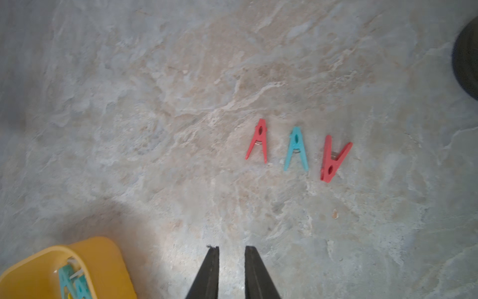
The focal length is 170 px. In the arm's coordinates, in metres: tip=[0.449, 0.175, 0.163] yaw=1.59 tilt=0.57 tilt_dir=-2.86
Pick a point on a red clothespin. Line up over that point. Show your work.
Red clothespin: pixel (331, 164)
Where the gripper would land: (232, 253)
Offset right in the picture ~ 0.104 m
Offset up in the picture ~ 0.053 m
Picture right, in the arm's axes = (cos(yaw), sin(yaw)) = (cos(1.59), sin(1.59)) = (-0.019, 1.000)
Picture up, in the arm's axes = (-sin(yaw), cos(yaw)) = (-1.000, -0.019)
Move = offset right * picture right + offset up * picture up = 0.104 * (-0.019, 1.000) + 0.053 * (-1.000, -0.019) = (-0.055, 0.103) m
Goal = tip + move = (0.449, 0.175) + (-0.055, 0.103) = (0.394, 0.278) m
Distance to move = sqrt((-0.055)**2 + 0.103**2) = 0.117 m
Lined up before moving (within 0.02 m)? 0.117 >= 0.02, so no
